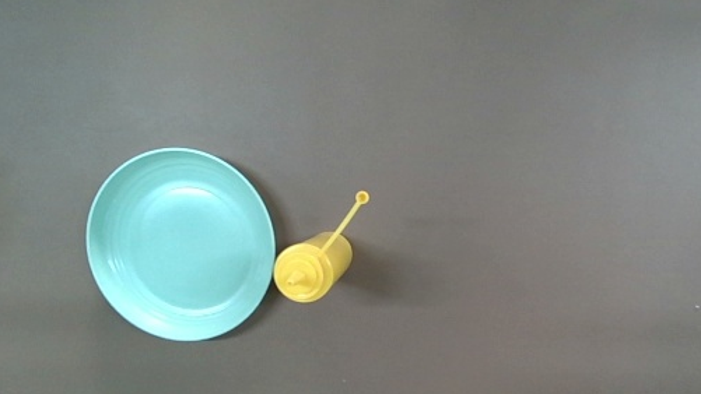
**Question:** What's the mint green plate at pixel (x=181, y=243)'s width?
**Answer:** Approx. 194mm

